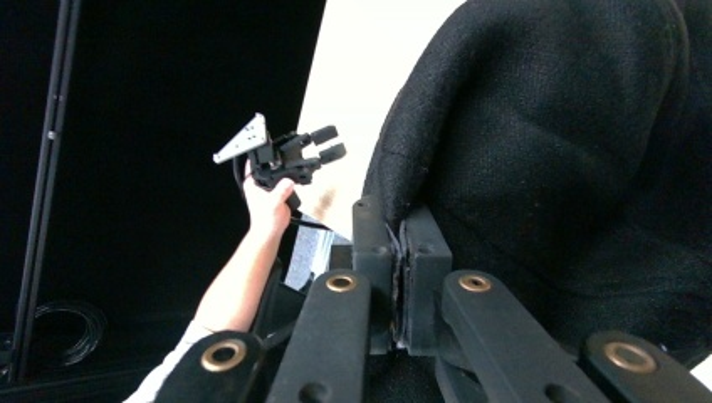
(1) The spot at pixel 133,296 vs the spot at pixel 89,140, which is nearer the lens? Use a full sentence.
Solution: Between the spot at pixel 133,296 and the spot at pixel 89,140, the lens is nearest to the spot at pixel 89,140.
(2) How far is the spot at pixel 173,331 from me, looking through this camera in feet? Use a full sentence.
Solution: The distance between the lens and the spot at pixel 173,331 is 4.6 feet.
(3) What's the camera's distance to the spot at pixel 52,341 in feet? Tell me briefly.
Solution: The spot at pixel 52,341 sits 3.9 feet from the camera.
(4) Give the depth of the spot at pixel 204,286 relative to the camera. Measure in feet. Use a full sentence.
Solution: The distance from the camera to the spot at pixel 204,286 is 4.6 feet.
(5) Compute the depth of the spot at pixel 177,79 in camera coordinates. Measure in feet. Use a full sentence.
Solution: The distance between the lens and the spot at pixel 177,79 is 3.7 feet.
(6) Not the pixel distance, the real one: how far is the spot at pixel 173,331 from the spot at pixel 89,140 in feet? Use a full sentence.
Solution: The estimated distance from the spot at pixel 89,140 to the spot at pixel 173,331 is 2.5 feet.
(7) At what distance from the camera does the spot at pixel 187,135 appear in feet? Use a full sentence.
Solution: The distance between the lens and the spot at pixel 187,135 is 3.9 feet.
